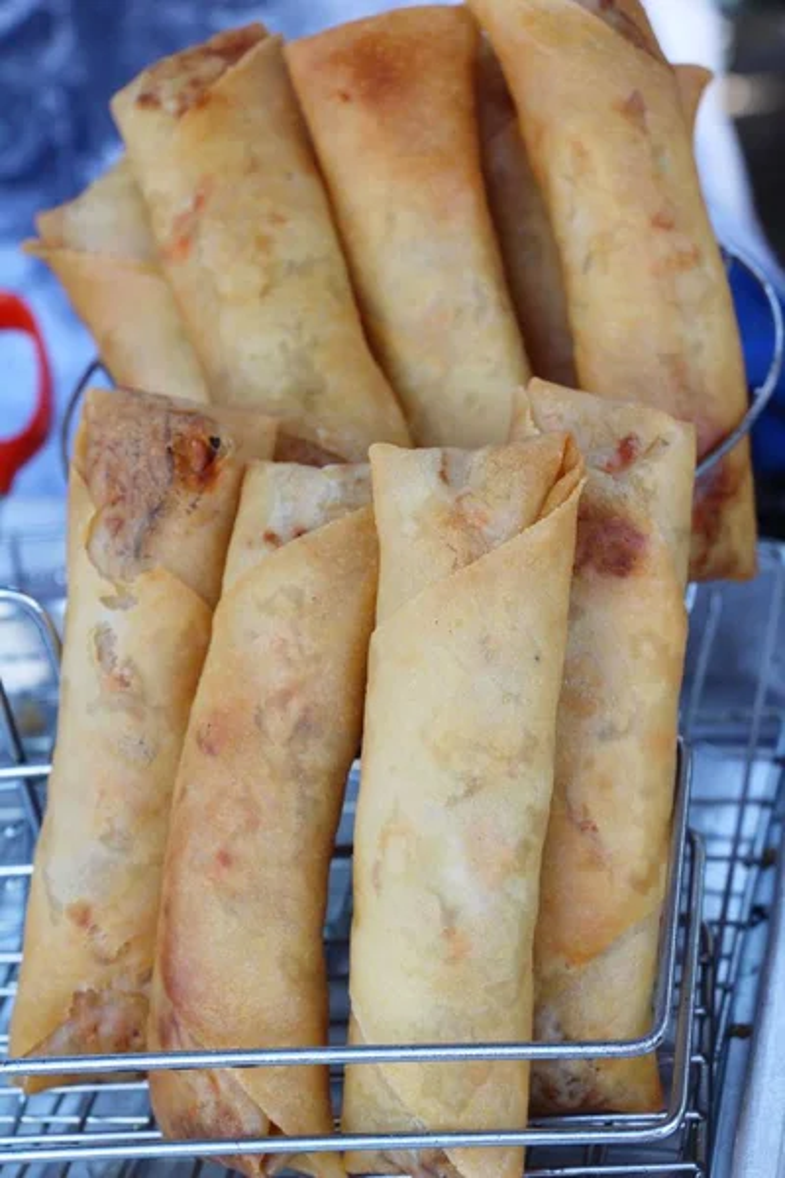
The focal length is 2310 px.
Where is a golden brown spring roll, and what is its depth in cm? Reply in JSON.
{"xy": [611, 747], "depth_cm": 40.7}
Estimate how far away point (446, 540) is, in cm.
39.6
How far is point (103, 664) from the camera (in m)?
0.433
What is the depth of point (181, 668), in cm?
43.4
